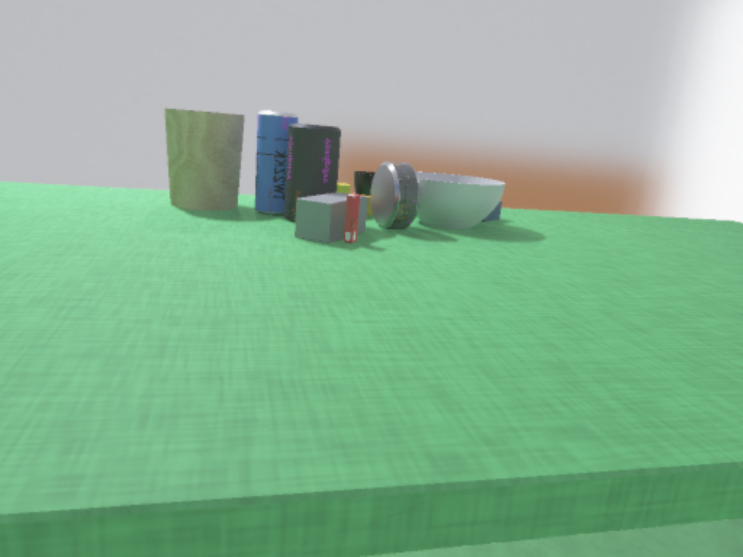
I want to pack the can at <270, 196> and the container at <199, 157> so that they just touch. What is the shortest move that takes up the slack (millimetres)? 24 mm.
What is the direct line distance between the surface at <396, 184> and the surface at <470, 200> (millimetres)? 110 mm.
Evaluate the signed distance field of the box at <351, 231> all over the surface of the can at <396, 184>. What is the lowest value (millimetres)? 75 mm.
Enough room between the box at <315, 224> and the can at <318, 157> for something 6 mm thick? Yes.
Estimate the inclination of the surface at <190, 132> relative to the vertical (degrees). 3 deg.
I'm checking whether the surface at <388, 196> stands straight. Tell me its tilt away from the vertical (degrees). 0 deg.
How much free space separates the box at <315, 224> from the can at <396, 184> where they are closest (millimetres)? 31 mm.
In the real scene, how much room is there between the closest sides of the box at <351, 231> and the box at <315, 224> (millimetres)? 7 mm.
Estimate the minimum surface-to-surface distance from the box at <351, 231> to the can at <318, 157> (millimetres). 87 mm.
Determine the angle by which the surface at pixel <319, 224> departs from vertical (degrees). 0 deg.
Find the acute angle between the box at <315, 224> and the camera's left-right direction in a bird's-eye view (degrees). 66 deg.
